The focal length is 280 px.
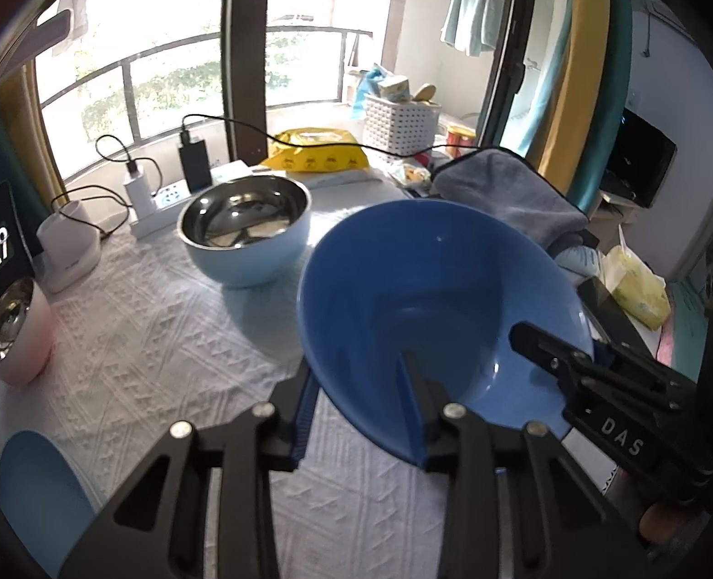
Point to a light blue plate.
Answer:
(35, 496)

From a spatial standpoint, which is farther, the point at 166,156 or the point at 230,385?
the point at 166,156

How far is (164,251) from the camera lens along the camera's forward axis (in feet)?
0.87

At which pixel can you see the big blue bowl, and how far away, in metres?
(432, 305), 0.214 metres

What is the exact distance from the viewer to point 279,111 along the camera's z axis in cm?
164.7

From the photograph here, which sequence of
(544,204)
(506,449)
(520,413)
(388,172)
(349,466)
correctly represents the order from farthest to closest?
(388,172) → (544,204) → (349,466) → (520,413) → (506,449)

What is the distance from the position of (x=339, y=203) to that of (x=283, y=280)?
0.14 m

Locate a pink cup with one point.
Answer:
(17, 341)

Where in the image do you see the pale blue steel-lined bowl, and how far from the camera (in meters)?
(245,232), 0.233 meters

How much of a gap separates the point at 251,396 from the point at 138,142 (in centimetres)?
190.5

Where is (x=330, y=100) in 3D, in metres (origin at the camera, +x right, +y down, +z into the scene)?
(-0.198, -1.469, 1.806)

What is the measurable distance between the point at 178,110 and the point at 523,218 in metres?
1.92

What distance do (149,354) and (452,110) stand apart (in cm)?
242.7

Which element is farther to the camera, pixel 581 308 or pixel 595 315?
pixel 595 315

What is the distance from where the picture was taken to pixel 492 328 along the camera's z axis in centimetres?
19.4

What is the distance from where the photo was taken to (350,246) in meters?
0.17

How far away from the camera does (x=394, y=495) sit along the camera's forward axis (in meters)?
0.14

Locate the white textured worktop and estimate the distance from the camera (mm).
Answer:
(167, 341), 197 mm

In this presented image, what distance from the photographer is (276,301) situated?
23.7 centimetres

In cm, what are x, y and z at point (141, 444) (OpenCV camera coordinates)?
(-15.7, 11.4, 13.5)

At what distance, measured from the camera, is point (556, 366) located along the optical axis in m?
0.10

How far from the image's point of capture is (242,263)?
0.19 metres
